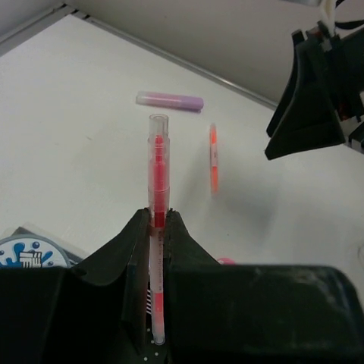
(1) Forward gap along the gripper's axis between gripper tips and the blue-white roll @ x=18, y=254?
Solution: Around 9 mm.
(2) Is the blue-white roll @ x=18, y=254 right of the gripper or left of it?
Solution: Left.
